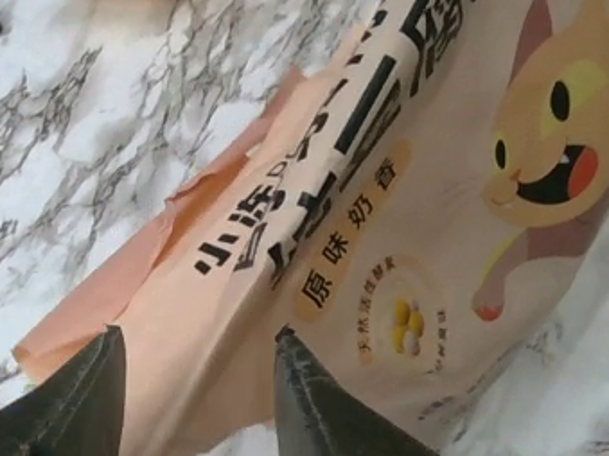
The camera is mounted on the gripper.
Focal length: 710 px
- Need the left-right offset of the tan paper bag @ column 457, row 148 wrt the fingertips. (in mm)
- About 69 mm to the right.
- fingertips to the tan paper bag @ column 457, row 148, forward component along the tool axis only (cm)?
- Around 6.8 cm to go.
